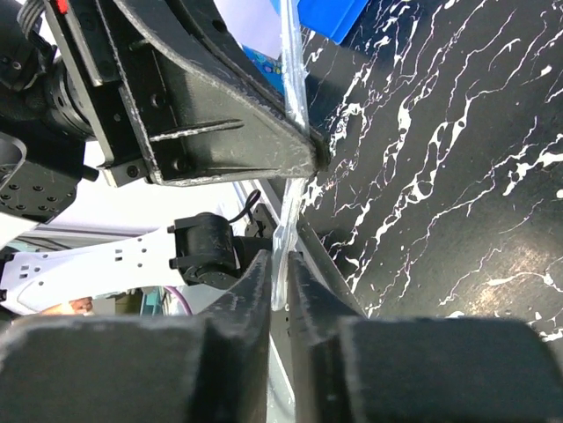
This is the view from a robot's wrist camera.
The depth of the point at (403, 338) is 3.3 centimetres.
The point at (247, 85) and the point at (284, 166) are 3.6 centimetres apart.
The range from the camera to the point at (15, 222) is 26.1 centimetres.
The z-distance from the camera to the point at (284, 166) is 13.5 centimetres.
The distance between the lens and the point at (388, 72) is 36.8 centimetres.
